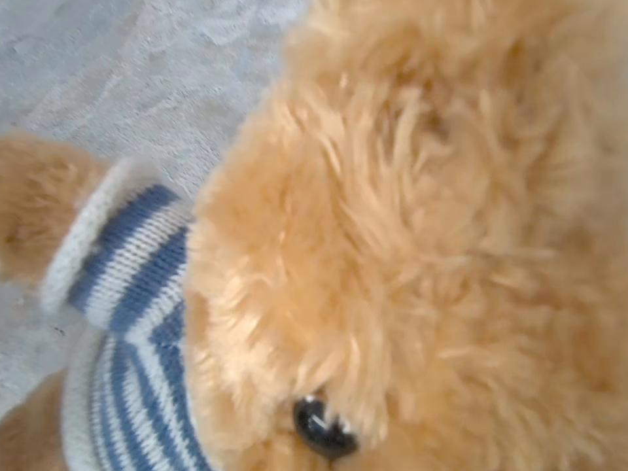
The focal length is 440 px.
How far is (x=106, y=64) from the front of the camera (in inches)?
14.62

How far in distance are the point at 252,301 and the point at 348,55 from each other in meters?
0.041

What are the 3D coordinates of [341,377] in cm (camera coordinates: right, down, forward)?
(0.5, 2.2, 6.9)

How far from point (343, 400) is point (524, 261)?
34 millimetres

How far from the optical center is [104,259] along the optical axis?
120 mm

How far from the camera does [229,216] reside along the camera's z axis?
3.25 inches

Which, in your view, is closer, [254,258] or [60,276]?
[254,258]

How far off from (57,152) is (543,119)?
0.128m

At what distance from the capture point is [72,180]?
0.425 feet

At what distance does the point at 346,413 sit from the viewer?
69 mm

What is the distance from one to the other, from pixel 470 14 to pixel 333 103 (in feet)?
0.073

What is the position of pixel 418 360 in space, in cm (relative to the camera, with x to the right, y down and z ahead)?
(1.6, 1.9, 6.6)

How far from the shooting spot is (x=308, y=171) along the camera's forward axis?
2.84 inches

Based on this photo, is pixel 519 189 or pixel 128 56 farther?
pixel 128 56

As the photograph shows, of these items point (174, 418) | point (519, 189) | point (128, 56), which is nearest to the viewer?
point (519, 189)

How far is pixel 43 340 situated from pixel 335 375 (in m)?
0.281

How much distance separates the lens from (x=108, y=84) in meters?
0.362

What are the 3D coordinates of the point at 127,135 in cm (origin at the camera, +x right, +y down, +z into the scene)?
(-13.3, -6.5, 33.7)

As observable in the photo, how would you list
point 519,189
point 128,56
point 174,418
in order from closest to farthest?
point 519,189 < point 174,418 < point 128,56

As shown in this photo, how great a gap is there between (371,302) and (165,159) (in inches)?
11.03

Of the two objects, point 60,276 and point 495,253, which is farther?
point 60,276

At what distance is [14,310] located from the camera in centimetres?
30.0

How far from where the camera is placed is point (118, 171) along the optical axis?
128mm
